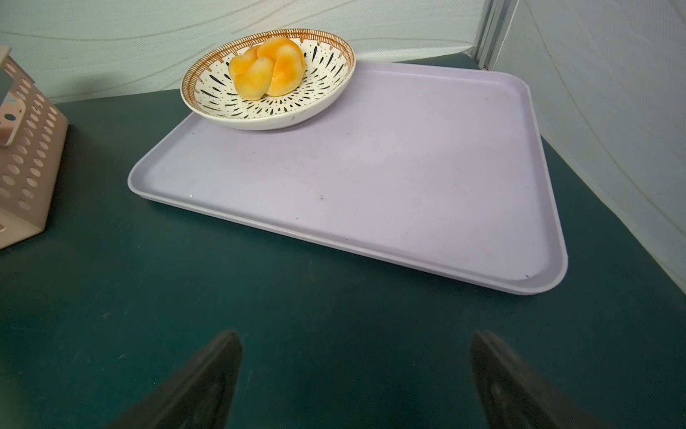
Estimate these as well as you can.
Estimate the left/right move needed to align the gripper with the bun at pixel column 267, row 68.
left 10.4 centimeters

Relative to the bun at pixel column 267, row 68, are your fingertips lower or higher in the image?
lower

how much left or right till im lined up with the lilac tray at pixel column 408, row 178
right 5.5 centimeters

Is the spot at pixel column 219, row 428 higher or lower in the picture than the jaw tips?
lower

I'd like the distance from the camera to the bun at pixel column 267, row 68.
29.2 centimeters

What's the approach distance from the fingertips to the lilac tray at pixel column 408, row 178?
16.8 centimeters

